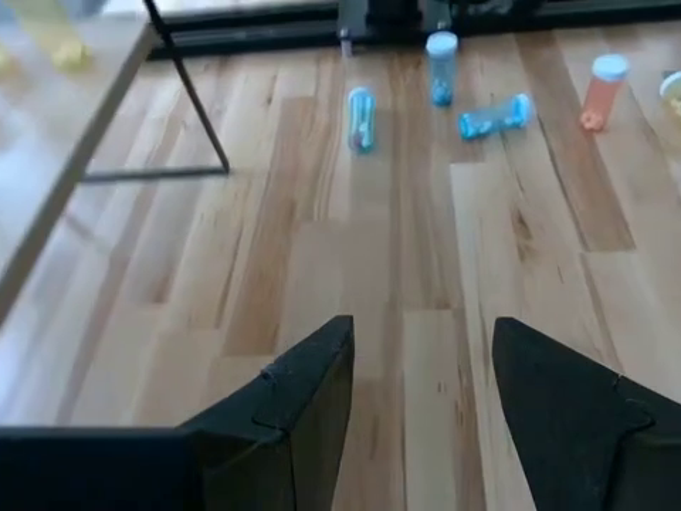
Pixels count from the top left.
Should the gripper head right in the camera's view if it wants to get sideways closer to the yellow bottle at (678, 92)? Yes
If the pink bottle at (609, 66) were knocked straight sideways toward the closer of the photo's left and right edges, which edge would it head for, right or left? Right
